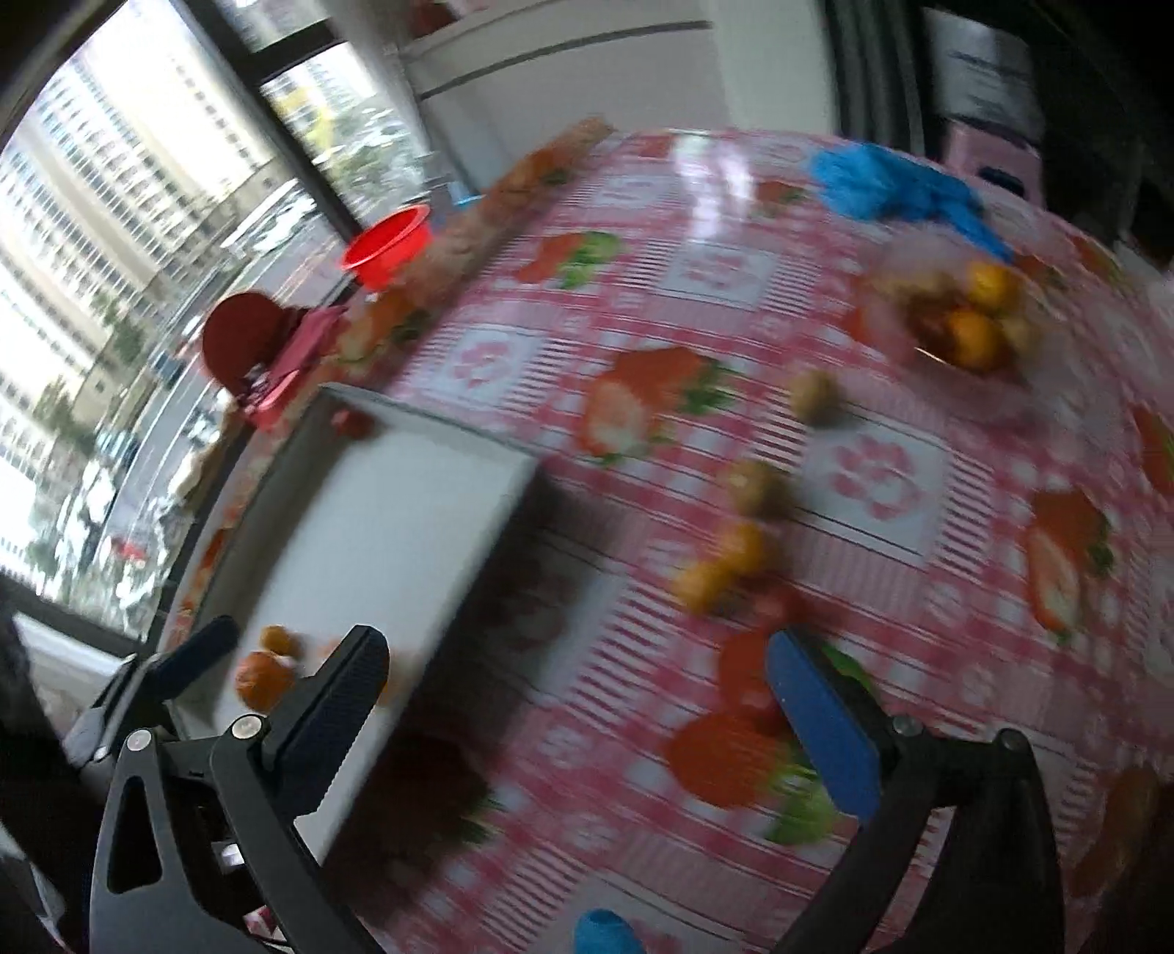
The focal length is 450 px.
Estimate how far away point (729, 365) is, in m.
0.229
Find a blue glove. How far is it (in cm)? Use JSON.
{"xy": [866, 180], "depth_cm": 23.8}
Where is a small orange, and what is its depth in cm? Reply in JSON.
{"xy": [743, 551], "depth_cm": 16.6}
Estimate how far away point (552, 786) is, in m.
0.165
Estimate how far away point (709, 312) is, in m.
0.252
